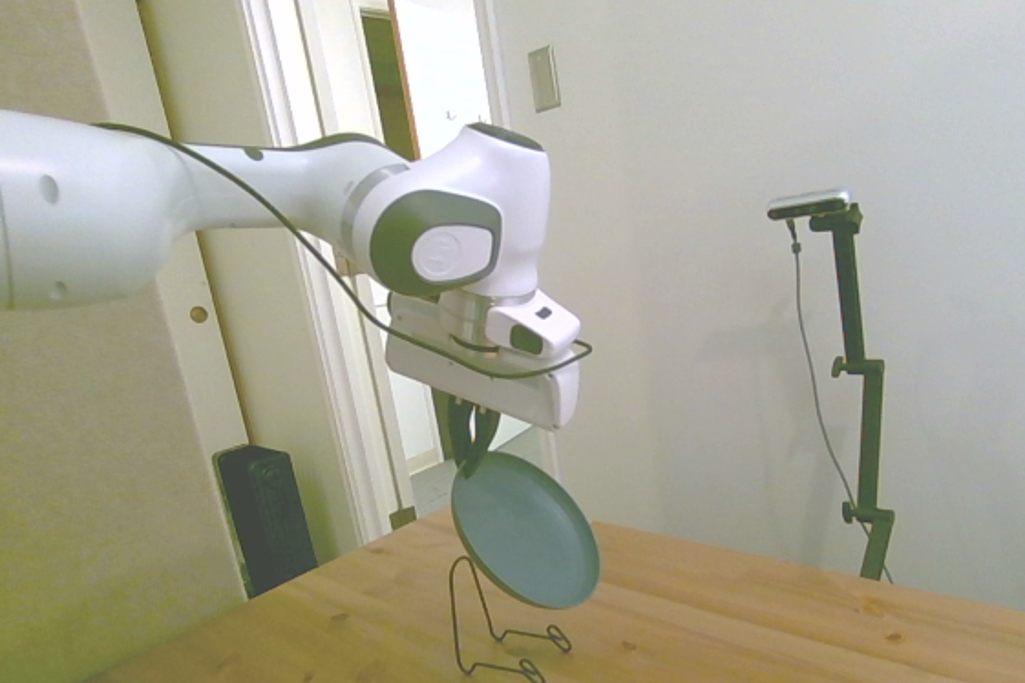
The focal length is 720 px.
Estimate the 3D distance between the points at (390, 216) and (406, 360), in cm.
21.6
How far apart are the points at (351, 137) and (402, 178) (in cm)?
10.6
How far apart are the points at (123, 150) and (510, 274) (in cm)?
29.1
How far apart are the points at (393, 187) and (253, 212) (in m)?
0.123
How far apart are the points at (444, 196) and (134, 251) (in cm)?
21.0
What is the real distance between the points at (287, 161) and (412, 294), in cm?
14.6
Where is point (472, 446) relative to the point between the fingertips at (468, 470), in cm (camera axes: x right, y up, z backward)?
0.8, 2.7, 3.1
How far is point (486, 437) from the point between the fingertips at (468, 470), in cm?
5.7
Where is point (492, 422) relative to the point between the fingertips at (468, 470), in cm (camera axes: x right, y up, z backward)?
3.1, 5.1, 4.6
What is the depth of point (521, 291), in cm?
63.2
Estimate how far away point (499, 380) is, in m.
0.681
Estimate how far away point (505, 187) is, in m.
0.572
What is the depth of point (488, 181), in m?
0.564
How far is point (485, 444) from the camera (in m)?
0.741
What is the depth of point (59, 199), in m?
0.379
